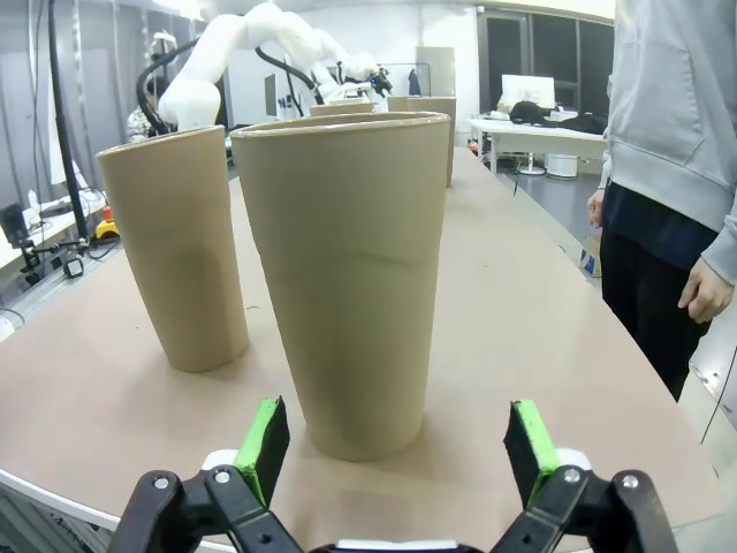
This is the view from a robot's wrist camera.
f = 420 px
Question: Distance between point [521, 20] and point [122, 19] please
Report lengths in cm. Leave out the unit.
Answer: 537.6

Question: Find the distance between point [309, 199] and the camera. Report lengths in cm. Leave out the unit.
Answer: 13.6

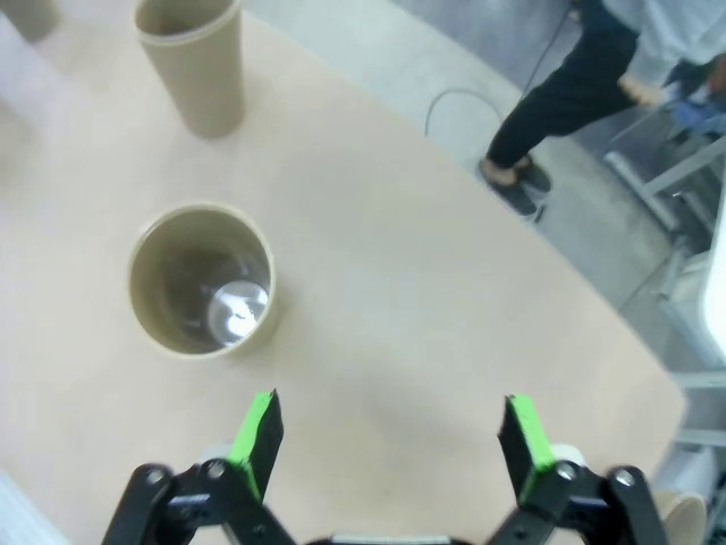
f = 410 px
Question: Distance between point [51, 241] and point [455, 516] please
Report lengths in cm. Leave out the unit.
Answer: 50.8

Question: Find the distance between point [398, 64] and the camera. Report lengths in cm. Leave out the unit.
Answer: 148.3

